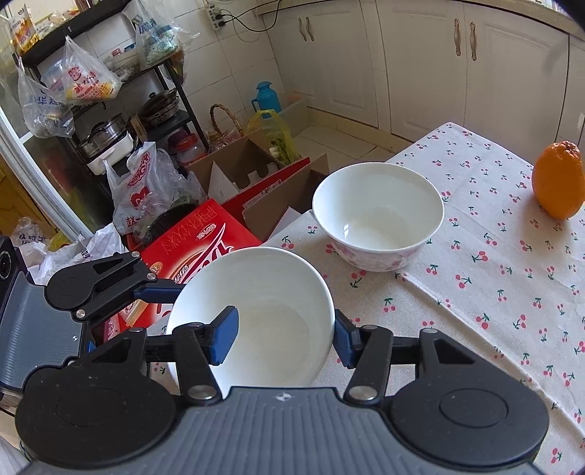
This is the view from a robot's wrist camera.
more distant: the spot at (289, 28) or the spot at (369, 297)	The spot at (289, 28).
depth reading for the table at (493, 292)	7.5 in.
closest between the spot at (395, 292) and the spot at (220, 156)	The spot at (395, 292).
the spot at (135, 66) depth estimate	32.6 in.
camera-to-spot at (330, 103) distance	54.7 in.
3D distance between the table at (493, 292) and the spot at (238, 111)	67.5 in.
